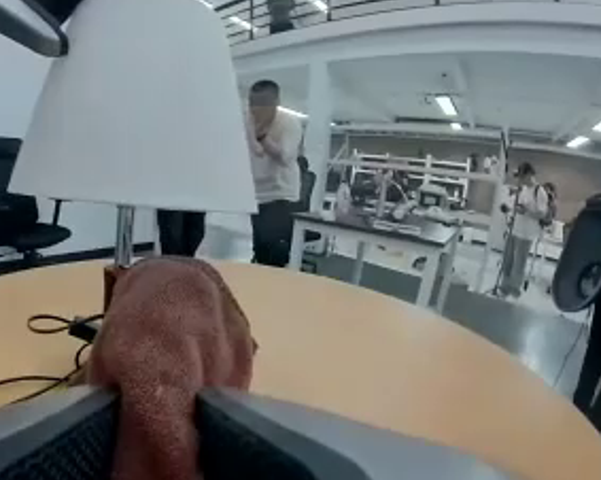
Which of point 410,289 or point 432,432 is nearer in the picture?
point 432,432

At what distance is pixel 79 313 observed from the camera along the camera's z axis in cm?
39.1

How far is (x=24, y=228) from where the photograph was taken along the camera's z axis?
65.06 inches

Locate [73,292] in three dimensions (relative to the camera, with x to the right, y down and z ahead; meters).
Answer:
(-0.379, 0.096, 0.448)

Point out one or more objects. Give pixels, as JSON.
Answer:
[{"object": "rust-brown cloth", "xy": [166, 334]}]

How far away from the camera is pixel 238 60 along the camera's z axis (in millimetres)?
3953

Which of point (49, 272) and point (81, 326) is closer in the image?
point (81, 326)

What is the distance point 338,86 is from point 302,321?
14.501 ft

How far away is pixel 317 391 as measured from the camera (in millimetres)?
355

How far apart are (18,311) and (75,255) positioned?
259.7cm

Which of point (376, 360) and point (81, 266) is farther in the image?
point (81, 266)

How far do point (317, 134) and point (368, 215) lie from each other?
205.5 centimetres

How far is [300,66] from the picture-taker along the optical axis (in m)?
3.67

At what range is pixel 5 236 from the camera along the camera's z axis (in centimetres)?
147.2

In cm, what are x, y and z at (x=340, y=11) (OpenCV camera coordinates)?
(69.5, -276.8, 368.0)

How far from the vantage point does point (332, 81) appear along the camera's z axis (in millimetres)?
3947

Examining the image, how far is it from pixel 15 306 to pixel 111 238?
109.39 inches

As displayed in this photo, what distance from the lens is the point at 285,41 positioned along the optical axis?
3515 millimetres
